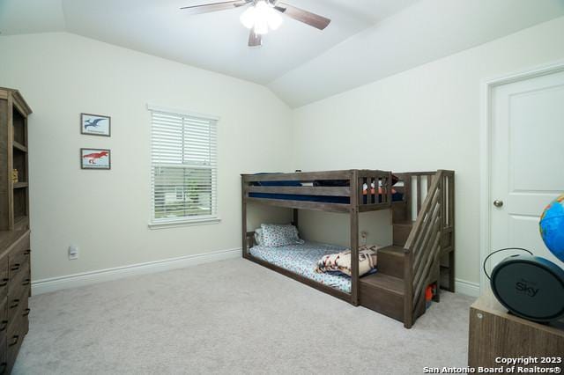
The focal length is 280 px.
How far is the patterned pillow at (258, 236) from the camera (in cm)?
391.0
